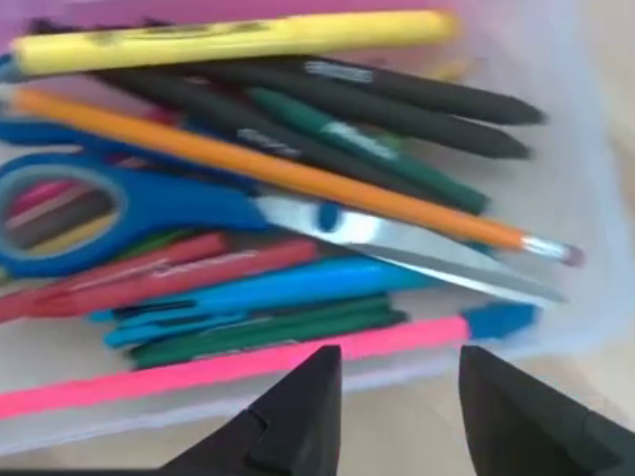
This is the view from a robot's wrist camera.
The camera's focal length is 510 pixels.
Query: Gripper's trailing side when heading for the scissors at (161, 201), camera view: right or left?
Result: Right.
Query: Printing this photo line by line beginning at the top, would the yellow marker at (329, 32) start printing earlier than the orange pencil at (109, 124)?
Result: Yes.
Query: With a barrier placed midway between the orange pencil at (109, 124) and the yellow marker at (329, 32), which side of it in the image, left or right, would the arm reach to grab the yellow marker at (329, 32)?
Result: Right.
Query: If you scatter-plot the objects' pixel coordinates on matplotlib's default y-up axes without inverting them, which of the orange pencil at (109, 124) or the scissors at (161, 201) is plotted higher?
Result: The scissors.
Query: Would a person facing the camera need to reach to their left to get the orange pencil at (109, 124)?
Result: No.
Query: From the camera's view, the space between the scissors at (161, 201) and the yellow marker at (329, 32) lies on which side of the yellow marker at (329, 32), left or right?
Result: Left.
